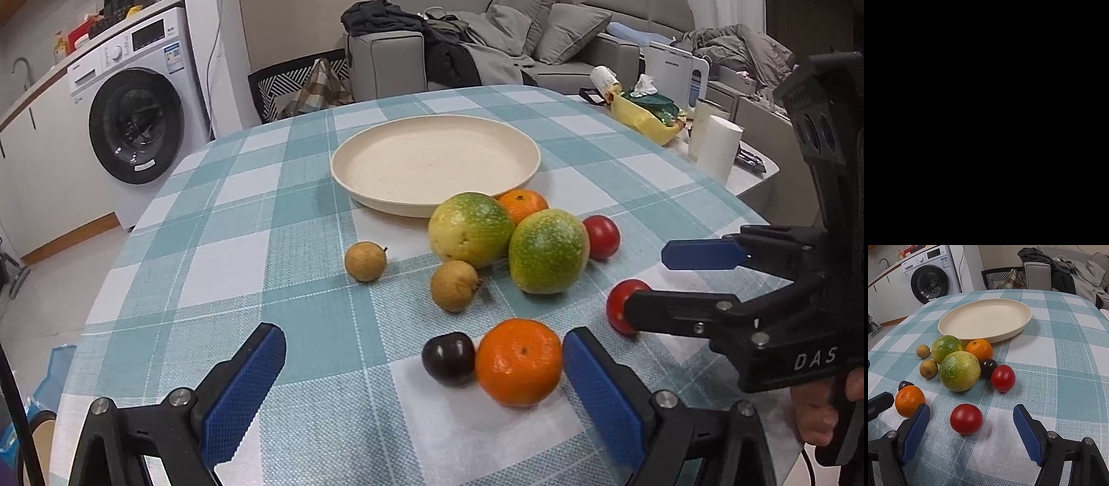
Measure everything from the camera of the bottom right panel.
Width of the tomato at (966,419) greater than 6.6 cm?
No
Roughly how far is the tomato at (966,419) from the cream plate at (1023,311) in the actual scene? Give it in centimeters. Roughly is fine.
27
